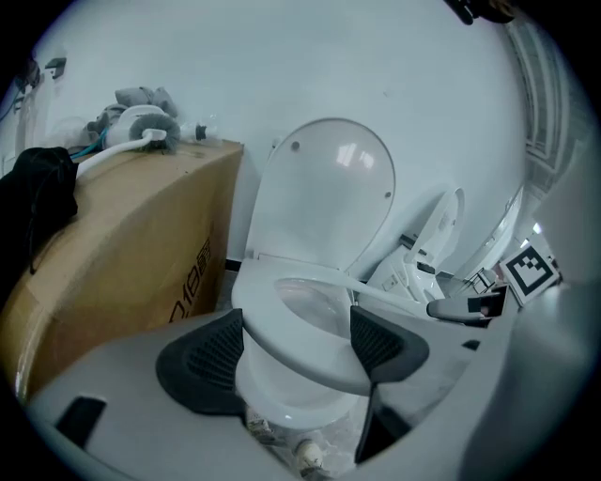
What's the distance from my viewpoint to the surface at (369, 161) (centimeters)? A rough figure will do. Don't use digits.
Twenty-nine centimetres
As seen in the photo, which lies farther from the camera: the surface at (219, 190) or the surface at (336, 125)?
The surface at (219, 190)
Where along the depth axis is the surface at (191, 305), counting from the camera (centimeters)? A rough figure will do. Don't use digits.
Twenty-six centimetres
